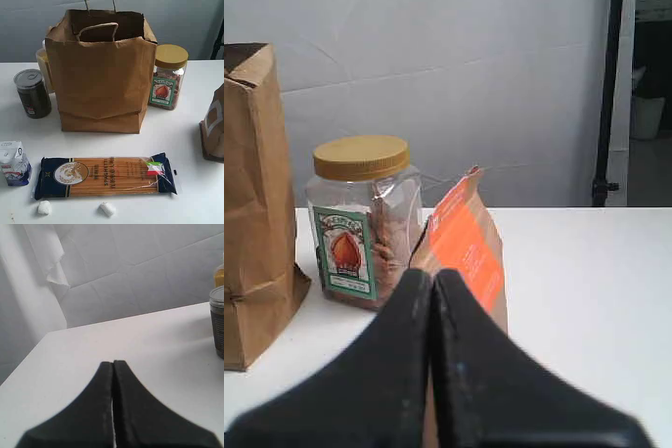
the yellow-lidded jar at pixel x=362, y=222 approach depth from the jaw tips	13 inches.
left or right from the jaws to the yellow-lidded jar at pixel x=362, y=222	Left.
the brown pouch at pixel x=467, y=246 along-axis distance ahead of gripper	8 inches.
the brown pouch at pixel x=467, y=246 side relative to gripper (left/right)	Right.
